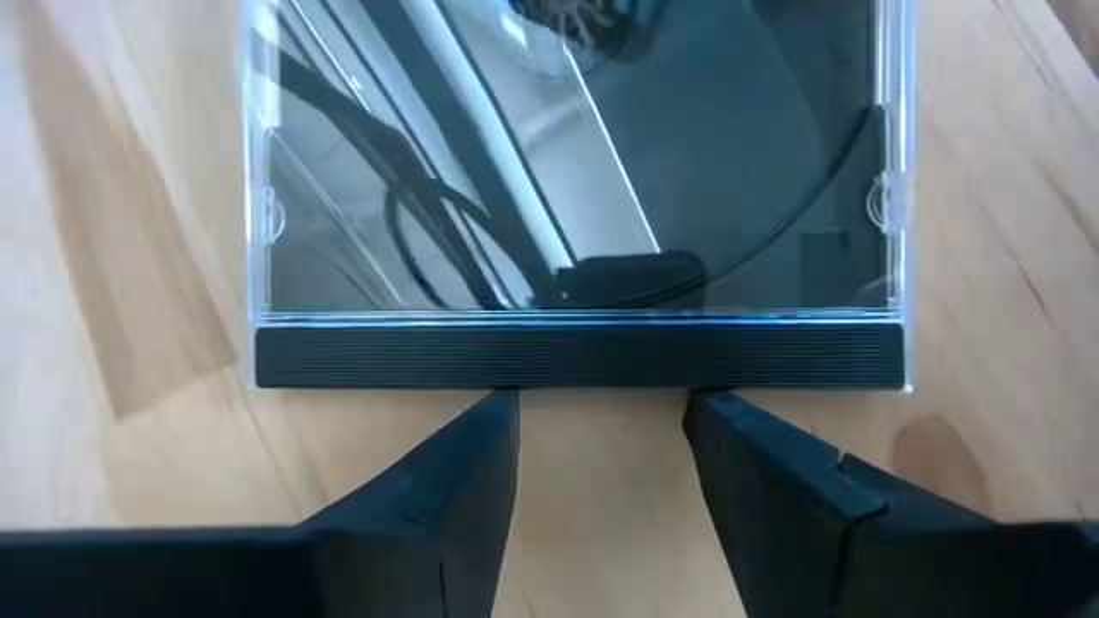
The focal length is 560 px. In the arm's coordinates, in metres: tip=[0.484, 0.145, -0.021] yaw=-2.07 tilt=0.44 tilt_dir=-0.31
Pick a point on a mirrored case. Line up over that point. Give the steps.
Mirrored case: pixel (581, 186)
Where the gripper would land: (612, 404)
Gap right in the picture ≈ -0.006 m
Gap up in the picture ≈ 0.041 m
Picture right, in the arm's axes = (cos(yaw), sin(yaw)) = (cos(-2.07), sin(-2.07)) = (-0.479, -0.878)
Picture up, in the arm's axes = (-sin(yaw), cos(yaw)) = (0.878, -0.479)
Move = gap right · picture right + gap up · picture up = -0.006 · (-0.479, -0.878) + 0.041 · (0.878, -0.479) = (0.039, -0.014) m
Goal = tip + move = (0.484, 0.145) + (0.039, -0.014) = (0.523, 0.131) m
Distance to move = √(0.039² + (-0.014)²) = 0.041 m
Lined up before the move (within 0.02 m)? 0.041 ≥ 0.02, so no
